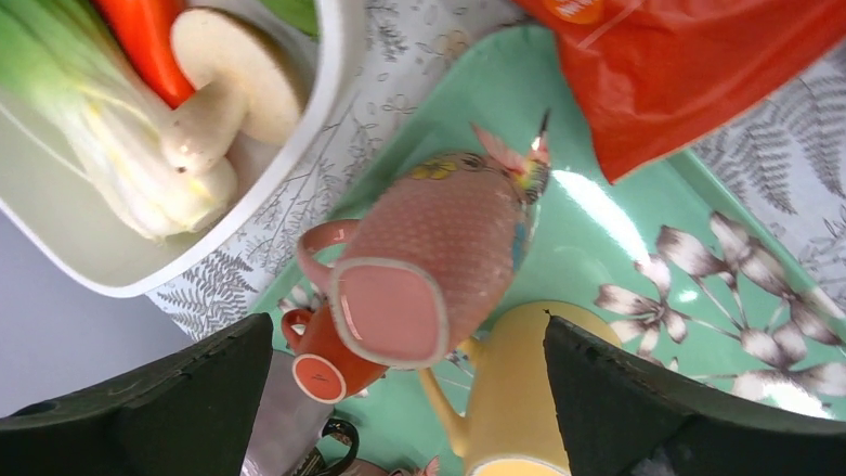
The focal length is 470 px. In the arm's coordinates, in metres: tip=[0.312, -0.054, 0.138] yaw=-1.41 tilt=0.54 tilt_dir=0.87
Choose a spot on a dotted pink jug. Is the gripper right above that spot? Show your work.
Dotted pink jug: pixel (417, 281)
Going straight down, the gripper lands at: (428, 287)
Error right in the image ≈ -0.004 m
Error up in the image ≈ 0.002 m
Image right, in the arm's axes = (cos(yaw), sin(yaw)) = (cos(-1.41), sin(-1.41)) = (0.160, -0.987)
Image up, in the arm's axes = (-sin(yaw), cos(yaw)) = (0.987, 0.160)
Move = error right × image right + error up × image up = -0.004 × (0.160, -0.987) + 0.002 × (0.987, 0.160) = (0.001, 0.004) m
Goal = tip + move = (0.312, -0.054) + (0.001, 0.004) = (0.313, -0.050) m
Distance to move = √(0.001² + 0.004²) = 0.004 m
Lined up (within 0.02 m)? 0.004 < 0.02, so yes
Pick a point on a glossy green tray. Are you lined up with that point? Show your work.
Glossy green tray: pixel (609, 224)
Going straight down, the gripper lands at: (428, 287)
Error right in the image ≈ 0.062 m
Error up in the image ≈ -0.005 m, ignoring height (the point only appears above the landing spot because of the viewpoint)
Image right, in the arm's axes = (cos(yaw), sin(yaw)) = (cos(-1.41), sin(-1.41)) = (0.160, -0.987)
Image up, in the arm's axes = (-sin(yaw), cos(yaw)) = (0.987, 0.160)
Move = error right × image right + error up × image up = 0.062 × (0.160, -0.987) + (-0.005) × (0.987, 0.160) = (0.005, -0.062) m
Goal = tip + move = (0.312, -0.054) + (0.005, -0.062) = (0.317, -0.116) m
Distance to move = √(0.005² + (-0.062)²) = 0.062 m
Lined up (within 0.02 m)? 0.062 ≥ 0.02, so no
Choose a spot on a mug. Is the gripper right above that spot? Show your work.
Mug: pixel (334, 373)
Going straight down, the gripper lands at: (428, 287)
Error right in the image ≈ -0.074 m
Error up in the image ≈ -0.101 m
Image right, in the arm's axes = (cos(yaw), sin(yaw)) = (cos(-1.41), sin(-1.41)) = (0.160, -0.987)
Image up, in the arm's axes = (-sin(yaw), cos(yaw)) = (0.987, 0.160)
Move = error right × image right + error up × image up = -0.074 × (0.160, -0.987) + (-0.101) × (0.987, 0.160) = (-0.112, 0.057) m
Goal = tip + move = (0.312, -0.054) + (-0.112, 0.057) = (0.200, 0.003) m
Distance to move = √((-0.112)² + 0.057²) = 0.126 m
Lined up (within 0.02 m)? 0.126 ≥ 0.02, so no
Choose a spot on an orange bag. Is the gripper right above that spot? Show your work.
Orange bag: pixel (672, 61)
Going straight down, the gripper lands at: (428, 287)
Error right in the image ≈ 0.070 m
Error up in the image ≈ 0.074 m
Image right, in the arm's axes = (cos(yaw), sin(yaw)) = (cos(-1.41), sin(-1.41)) = (0.160, -0.987)
Image up, in the arm's axes = (-sin(yaw), cos(yaw)) = (0.987, 0.160)
Move = error right × image right + error up × image up = 0.070 × (0.160, -0.987) + 0.074 × (0.987, 0.160) = (0.084, -0.057) m
Goal = tip + move = (0.312, -0.054) + (0.084, -0.057) = (0.396, -0.111) m
Distance to move = √(0.084² + (-0.057)²) = 0.102 m
Lined up (within 0.02 m)? 0.102 ≥ 0.02, so no
